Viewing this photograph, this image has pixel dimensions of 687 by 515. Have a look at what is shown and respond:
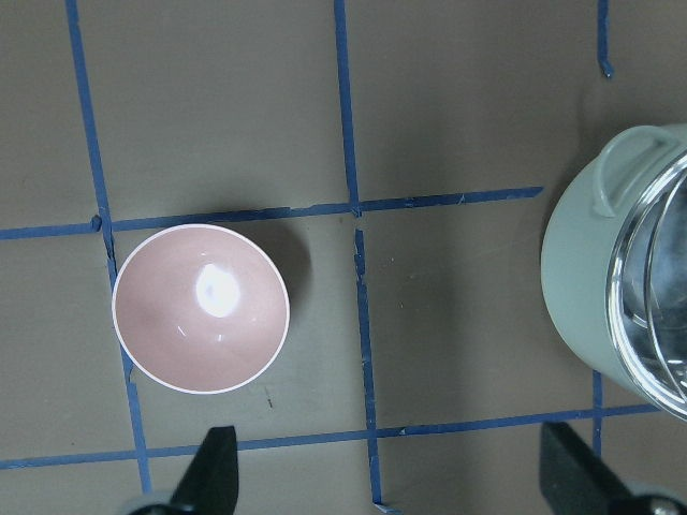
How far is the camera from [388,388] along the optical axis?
508 millimetres

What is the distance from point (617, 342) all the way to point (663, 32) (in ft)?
0.994

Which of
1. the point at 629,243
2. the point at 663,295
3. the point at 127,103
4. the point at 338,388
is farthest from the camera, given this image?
the point at 338,388

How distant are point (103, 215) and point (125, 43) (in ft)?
0.518

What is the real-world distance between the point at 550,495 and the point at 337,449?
0.406m

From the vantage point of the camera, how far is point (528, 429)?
1.706 ft

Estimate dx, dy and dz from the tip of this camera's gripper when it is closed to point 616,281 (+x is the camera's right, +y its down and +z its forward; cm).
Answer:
(18.8, -4.0, 20.9)

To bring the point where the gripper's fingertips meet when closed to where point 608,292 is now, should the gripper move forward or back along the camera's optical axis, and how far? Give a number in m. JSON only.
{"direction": "forward", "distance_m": 0.212}

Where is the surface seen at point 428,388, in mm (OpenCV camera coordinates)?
(83, 136, 509)

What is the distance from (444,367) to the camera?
506mm

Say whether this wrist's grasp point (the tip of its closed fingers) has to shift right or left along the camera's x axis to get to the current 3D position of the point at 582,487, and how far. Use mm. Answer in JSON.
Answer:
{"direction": "right", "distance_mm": 44}

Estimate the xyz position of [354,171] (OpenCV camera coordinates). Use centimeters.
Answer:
(0.6, -8.1, 47.2)

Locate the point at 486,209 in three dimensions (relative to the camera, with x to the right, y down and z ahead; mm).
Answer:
(134, -45, 482)

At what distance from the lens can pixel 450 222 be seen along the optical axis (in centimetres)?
48.3

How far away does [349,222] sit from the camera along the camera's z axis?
0.480 m

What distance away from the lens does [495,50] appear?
0.459m

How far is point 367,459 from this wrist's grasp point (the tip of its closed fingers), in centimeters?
39.0

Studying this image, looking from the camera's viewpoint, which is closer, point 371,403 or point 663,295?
point 663,295

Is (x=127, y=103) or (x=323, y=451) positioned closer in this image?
(x=127, y=103)

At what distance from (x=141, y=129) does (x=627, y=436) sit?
0.581 meters

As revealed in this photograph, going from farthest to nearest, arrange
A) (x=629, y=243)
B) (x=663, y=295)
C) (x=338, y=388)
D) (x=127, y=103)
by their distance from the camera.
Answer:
(x=338, y=388), (x=127, y=103), (x=663, y=295), (x=629, y=243)

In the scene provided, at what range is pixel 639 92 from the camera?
46.9cm

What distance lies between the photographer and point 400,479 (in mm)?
524

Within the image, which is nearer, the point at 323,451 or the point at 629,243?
the point at 629,243

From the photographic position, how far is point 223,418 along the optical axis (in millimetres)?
507

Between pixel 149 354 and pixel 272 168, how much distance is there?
0.201 m

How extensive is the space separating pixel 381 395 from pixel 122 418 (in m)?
0.264
